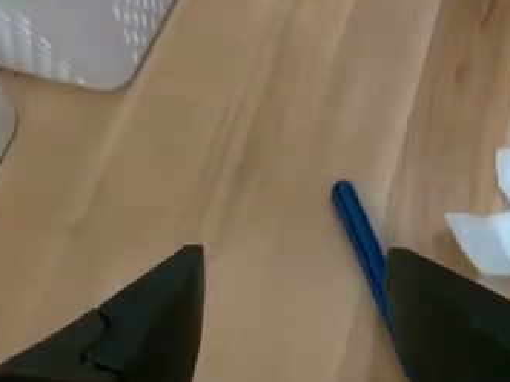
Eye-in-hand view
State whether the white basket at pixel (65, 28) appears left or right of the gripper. left
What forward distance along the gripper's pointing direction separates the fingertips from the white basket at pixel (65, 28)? roughly 4.9 inches
